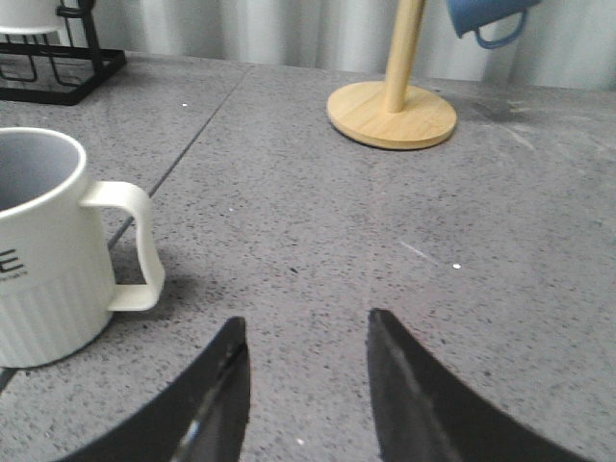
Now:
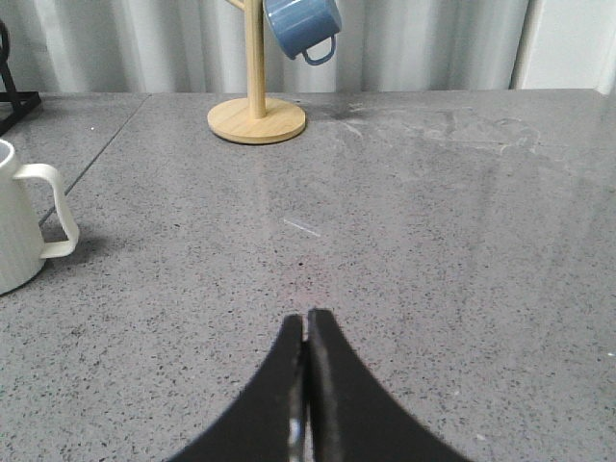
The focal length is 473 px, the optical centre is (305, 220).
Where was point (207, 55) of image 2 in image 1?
[326, 21]
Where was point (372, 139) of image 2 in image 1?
[552, 157]
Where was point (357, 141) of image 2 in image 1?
[531, 159]
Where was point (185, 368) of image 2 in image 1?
out of view
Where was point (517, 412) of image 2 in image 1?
out of view
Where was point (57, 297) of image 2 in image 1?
[125, 381]
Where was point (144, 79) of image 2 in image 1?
[247, 45]
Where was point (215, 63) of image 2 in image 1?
[334, 31]
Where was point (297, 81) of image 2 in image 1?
[430, 62]
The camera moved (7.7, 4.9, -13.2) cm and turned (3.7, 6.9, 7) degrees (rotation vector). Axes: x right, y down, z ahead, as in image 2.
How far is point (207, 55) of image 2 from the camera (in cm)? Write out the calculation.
Match in image 1: (326, 21)
Lens distortion: small
Without the rotation = (326, 21) rotated by (-3.7, -6.9, -7) degrees = (247, 58)
Parallax in x = 247 - 207 = 40 px
Pixels from centre = 247 - 305 = -58 px
Depth = (focal length * move right - pixels from centre * move ahead) / parallax = (473 * 7.7 - (-58) * (-13.2)) / 40 = (3642.1 - 765.6) / 40 = 2876.5 / 40 = 71.9 cm
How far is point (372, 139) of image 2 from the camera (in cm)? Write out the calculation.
Match in image 1: (552, 157)
Lens distortion: small
Without the rotation = (552, 157) rotated by (-3.7, -6.9, -7) degrees = (475, 166)
Parallax in x = 475 - 372 = 103 px
Pixels from centre = 475 - 305 = 170 px
Depth = (focal length * move right - pixels from centre * move ahead) / parallax = (473 * 7.7 - 170 * (-13.2)) / 103 = (3642.1 - (-2244)) / 103 = 5886.1 / 103 = 57.1 cm
